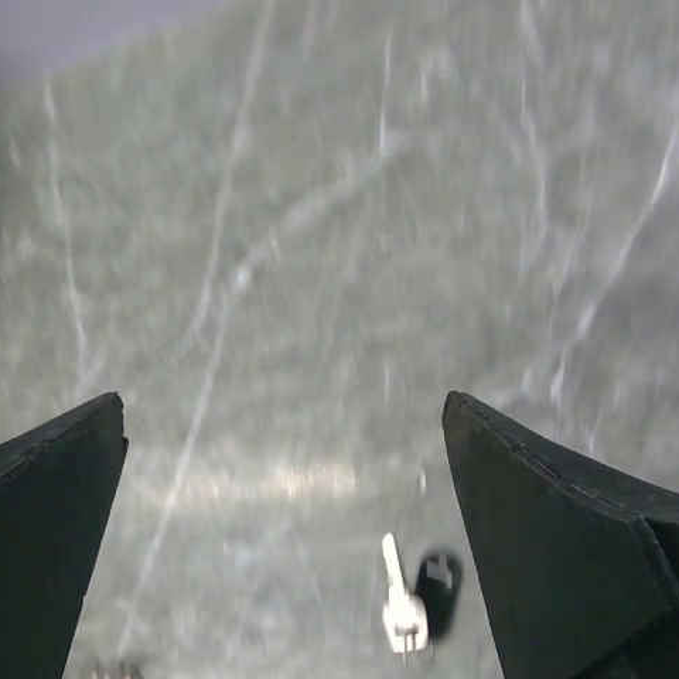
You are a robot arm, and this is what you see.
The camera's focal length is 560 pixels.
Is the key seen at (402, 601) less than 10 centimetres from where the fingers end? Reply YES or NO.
NO
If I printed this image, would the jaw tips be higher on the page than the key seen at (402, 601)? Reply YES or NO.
YES
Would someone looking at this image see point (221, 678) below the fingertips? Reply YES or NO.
YES
